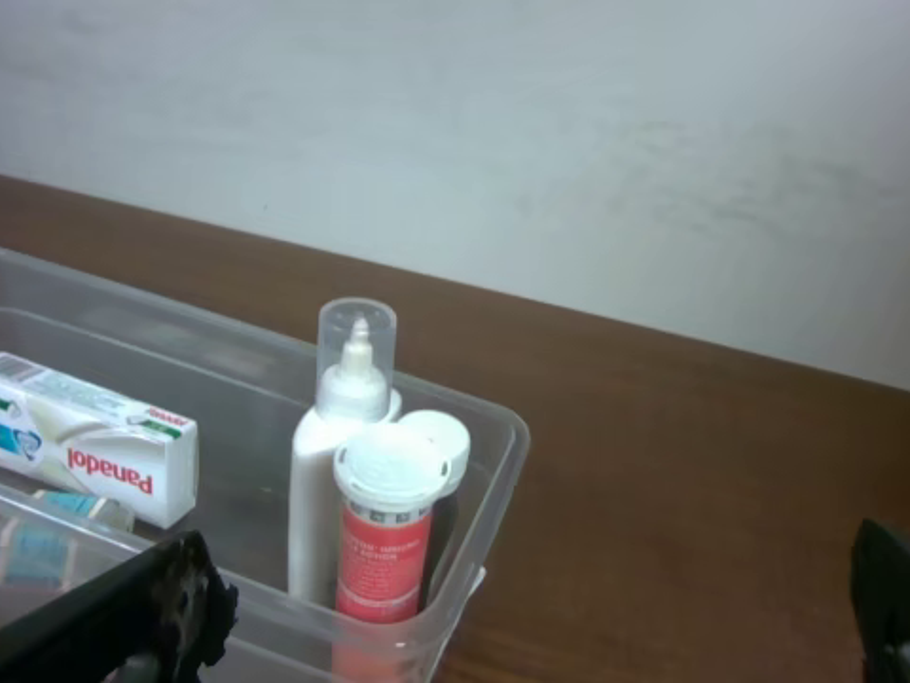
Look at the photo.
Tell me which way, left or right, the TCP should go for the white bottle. left
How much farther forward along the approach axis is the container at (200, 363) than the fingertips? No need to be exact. 198mm
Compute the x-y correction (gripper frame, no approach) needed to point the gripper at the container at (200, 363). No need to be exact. 154mm to the left and 65mm down
